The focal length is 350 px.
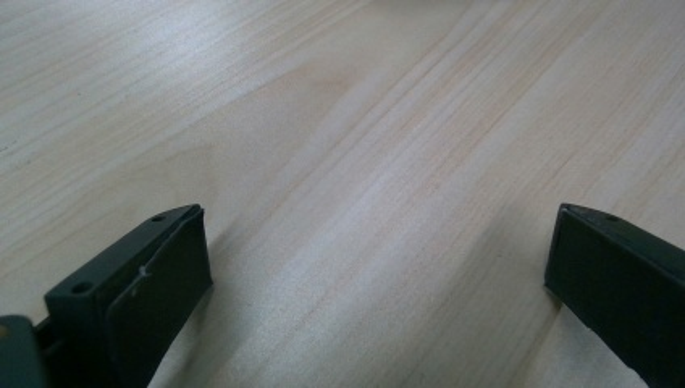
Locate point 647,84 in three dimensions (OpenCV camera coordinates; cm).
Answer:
(11.9, -4.3, 13.6)

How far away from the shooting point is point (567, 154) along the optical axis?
124mm

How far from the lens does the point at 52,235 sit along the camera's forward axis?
11.3cm

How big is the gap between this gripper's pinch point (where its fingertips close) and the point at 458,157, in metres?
0.038

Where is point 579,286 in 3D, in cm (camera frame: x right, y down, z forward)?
(5.4, 2.1, 8.0)

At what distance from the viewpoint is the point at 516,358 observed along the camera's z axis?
0.316 ft

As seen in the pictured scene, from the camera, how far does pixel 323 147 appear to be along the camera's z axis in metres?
0.125

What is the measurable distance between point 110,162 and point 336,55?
0.309 feet

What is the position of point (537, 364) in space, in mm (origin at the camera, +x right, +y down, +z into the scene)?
(54, 47, 96)

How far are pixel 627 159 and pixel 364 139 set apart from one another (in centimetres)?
9.3

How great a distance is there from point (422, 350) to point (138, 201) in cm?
10.2

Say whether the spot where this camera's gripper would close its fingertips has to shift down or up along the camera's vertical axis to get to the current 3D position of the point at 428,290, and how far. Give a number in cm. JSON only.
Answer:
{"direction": "down", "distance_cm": 2.1}

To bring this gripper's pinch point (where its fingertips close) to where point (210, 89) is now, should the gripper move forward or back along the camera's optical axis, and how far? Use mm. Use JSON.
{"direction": "forward", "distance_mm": 23}

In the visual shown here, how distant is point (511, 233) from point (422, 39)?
0.088 m

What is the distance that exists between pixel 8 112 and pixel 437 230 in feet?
0.539

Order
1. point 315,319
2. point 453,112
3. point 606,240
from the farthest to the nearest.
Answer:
point 453,112 > point 315,319 > point 606,240

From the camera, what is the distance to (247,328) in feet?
0.328

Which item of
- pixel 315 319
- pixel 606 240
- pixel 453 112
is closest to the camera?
pixel 606 240

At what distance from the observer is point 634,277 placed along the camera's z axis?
0.216ft

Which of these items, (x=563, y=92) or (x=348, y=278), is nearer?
(x=348, y=278)

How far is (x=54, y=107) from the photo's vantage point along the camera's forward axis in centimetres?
13.4

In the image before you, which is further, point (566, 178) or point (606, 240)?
point (566, 178)

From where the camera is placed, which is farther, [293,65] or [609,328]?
[293,65]

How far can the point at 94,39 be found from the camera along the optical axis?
0.149m

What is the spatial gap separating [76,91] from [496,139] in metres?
0.162

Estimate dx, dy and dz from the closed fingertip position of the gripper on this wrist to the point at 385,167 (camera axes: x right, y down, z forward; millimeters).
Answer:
(5, -17, 8)

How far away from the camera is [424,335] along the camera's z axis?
99 mm
